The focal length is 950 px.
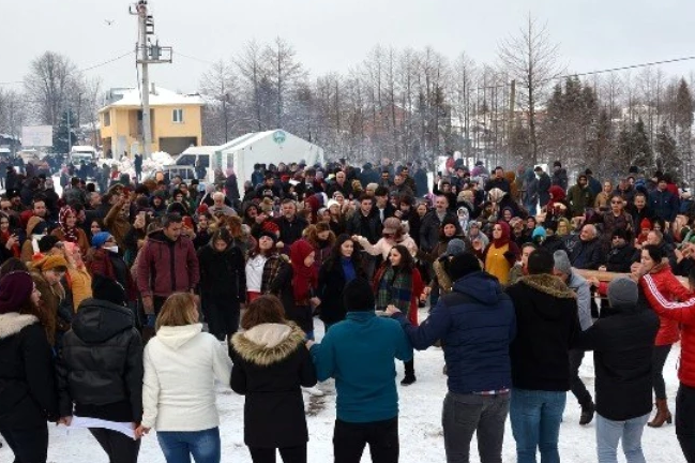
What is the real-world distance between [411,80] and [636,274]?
73.8 m

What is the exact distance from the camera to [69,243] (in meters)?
9.65

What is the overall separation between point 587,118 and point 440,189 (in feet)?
146

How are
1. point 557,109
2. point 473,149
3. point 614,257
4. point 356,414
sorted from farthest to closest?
1. point 473,149
2. point 557,109
3. point 614,257
4. point 356,414

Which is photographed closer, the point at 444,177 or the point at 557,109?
the point at 444,177

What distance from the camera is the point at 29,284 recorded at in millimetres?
5911

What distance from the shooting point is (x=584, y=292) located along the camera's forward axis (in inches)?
326

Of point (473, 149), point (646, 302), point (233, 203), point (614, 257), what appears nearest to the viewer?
point (646, 302)

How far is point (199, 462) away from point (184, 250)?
494cm

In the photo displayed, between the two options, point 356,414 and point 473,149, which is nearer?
point 356,414

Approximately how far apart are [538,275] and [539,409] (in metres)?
0.89

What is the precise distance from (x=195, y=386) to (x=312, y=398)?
13.8 ft

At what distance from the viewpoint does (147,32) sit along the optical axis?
42.5 metres

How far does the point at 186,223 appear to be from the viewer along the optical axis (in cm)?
1122

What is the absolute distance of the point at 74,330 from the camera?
5796mm

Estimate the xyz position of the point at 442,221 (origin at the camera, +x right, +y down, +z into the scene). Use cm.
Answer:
(143, -15, 1420)

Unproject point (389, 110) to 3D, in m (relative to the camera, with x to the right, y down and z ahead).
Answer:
(3.46, -9.89, 78.99)

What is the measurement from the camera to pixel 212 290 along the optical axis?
10.9 m

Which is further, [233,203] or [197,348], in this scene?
[233,203]

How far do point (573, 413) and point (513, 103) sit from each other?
3689cm

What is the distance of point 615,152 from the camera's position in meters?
51.8

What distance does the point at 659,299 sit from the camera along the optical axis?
6.81 meters

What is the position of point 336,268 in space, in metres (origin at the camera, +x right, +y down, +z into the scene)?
(-0.11, 0.40, 10.13)
